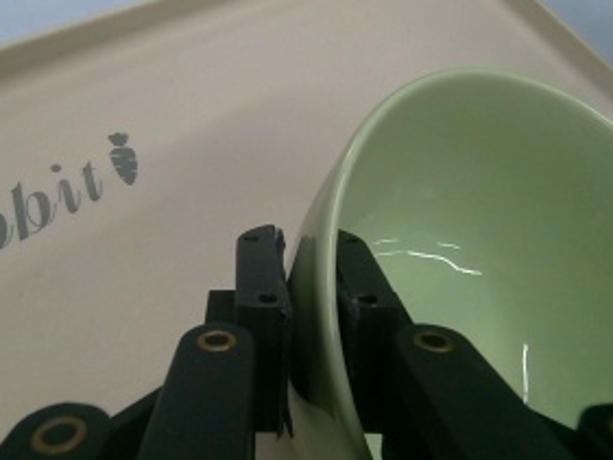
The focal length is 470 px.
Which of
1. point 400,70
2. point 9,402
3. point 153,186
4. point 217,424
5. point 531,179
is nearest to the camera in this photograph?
point 217,424

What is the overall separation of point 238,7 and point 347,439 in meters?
0.186

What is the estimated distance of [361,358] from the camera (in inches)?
2.96

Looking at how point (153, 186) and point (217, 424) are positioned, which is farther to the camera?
point (153, 186)

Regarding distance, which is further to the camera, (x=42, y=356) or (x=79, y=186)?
(x=79, y=186)

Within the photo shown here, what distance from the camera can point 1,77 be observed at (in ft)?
0.458

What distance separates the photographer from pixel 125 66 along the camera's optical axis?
16.5cm

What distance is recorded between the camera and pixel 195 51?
0.594ft

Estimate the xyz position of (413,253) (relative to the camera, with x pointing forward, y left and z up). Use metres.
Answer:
(0.151, -0.032, -0.007)

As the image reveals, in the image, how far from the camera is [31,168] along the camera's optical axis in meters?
0.134

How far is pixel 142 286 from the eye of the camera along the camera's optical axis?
0.433ft

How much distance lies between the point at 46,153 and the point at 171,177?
39 mm

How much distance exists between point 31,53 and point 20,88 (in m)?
0.012

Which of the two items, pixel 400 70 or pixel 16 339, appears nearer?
pixel 16 339

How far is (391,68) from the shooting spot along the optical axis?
0.224m

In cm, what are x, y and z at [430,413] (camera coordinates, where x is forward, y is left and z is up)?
(5.9, -1.5, -2.2)

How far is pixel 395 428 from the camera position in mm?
70

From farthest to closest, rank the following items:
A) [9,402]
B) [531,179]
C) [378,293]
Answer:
[531,179] > [9,402] > [378,293]

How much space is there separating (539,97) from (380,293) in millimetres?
58

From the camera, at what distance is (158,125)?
0.159m

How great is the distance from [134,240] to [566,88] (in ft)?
0.806

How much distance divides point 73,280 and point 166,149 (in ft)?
0.180

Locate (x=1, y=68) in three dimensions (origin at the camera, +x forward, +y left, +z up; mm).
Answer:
(139, 97, 51)
